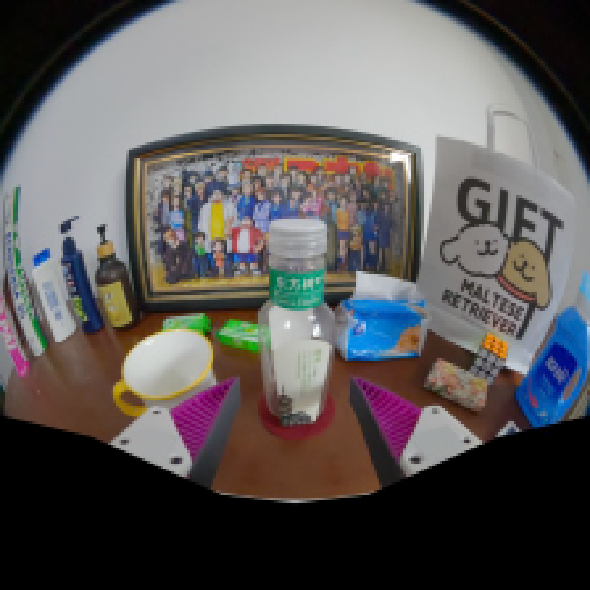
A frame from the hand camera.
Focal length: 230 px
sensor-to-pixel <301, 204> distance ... 393mm
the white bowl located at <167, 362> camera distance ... 216mm
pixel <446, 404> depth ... 228mm
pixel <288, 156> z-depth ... 367mm
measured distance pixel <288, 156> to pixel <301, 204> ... 96mm
